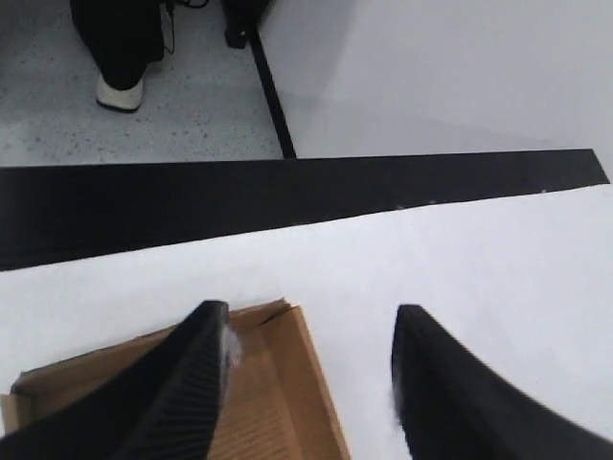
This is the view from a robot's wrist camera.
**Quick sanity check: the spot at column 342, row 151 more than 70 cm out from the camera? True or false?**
True.

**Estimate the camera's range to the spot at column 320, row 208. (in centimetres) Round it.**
The depth is 39 cm.

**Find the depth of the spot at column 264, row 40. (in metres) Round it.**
About 1.38 m from the camera.

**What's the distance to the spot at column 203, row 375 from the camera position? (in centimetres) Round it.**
The spot at column 203, row 375 sits about 9 cm away.

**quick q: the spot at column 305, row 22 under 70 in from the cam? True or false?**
True.

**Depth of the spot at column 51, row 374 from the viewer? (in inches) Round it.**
Its depth is about 9 in.

